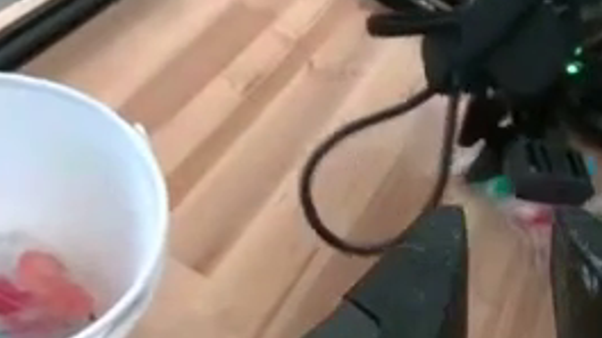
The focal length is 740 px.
Question: What depth does the camera see the point at (176, 5) at in centimetres?
Answer: 60.4

Question: What is the distance between the point at (176, 5) and the point at (541, 116), measured point to point in centimetres?
Answer: 30.4

Question: What is the depth value of the point at (228, 94) in centimetres?
Answer: 56.3

Question: How much larger is the depth of the point at (146, 23) than that of the point at (223, 200) in centimetres?
Answer: 7.6

